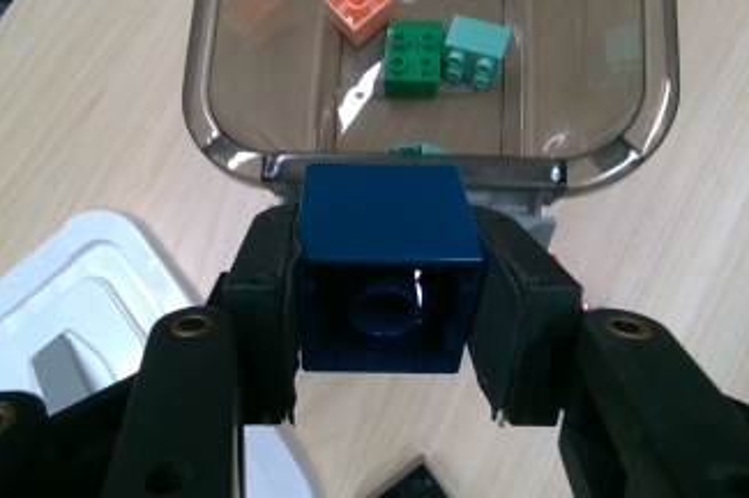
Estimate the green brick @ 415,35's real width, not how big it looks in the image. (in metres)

I'd say 0.030 m.

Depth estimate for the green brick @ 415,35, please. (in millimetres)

The camera is 289 mm from the green brick @ 415,35.

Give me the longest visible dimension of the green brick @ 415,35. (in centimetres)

That's around 4.3 cm.

